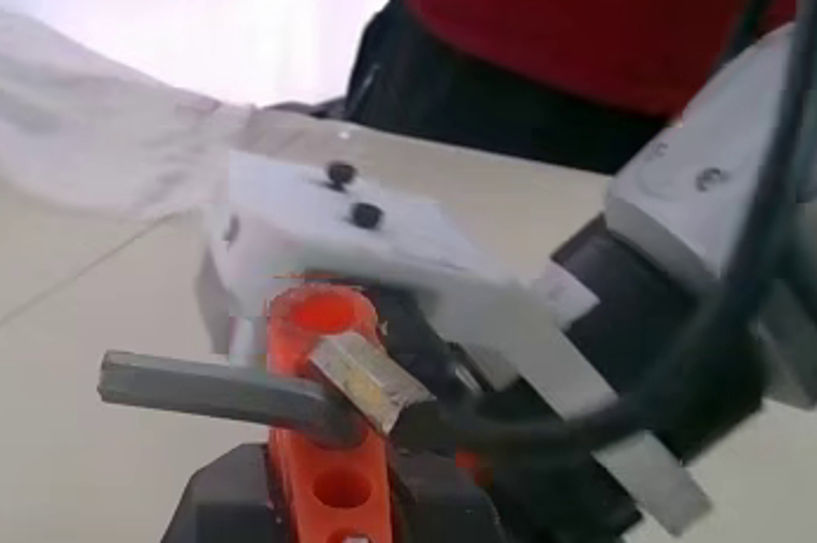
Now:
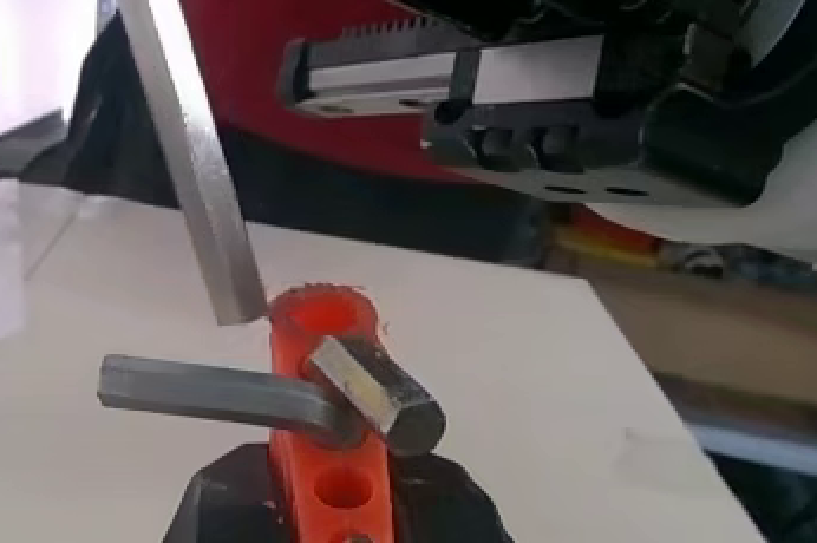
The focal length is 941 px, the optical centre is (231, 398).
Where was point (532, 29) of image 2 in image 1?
moved
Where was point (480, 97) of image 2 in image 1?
moved
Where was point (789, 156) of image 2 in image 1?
moved
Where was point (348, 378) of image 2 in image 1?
on the gripper
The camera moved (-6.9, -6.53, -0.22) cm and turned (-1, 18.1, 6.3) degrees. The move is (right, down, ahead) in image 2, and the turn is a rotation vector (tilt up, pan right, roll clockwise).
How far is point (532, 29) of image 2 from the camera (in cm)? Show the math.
Match in image 1: it moved, so can't triangulate
Depth ≈ 11.1 cm
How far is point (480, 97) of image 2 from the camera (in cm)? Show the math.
Match in image 1: it moved, so can't triangulate
Depth ≈ 11.8 cm
